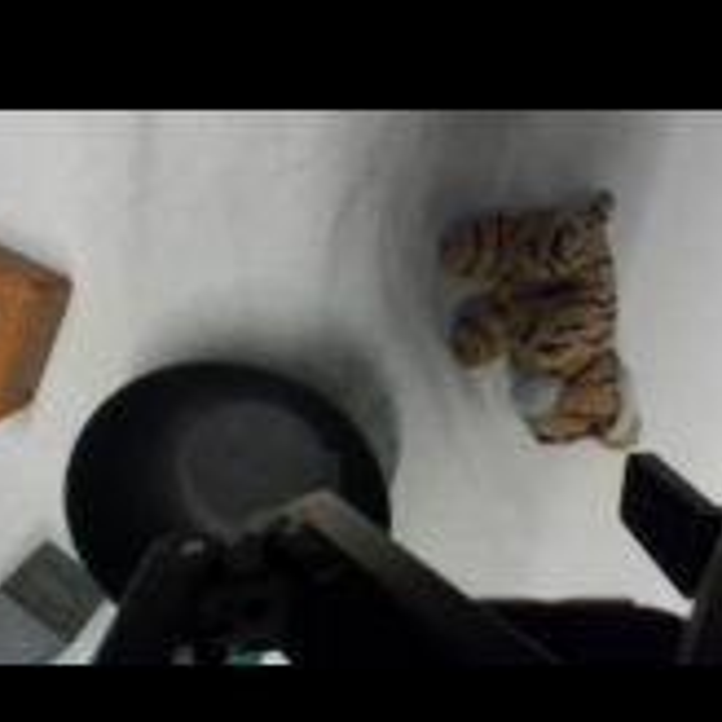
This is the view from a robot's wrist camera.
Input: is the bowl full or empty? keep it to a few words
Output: empty, nothing in it
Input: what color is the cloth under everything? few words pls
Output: white or light grey
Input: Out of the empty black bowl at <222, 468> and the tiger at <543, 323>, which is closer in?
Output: tiger
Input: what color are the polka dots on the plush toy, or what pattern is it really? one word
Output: stripes
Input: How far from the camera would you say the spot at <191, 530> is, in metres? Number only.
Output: 0.343
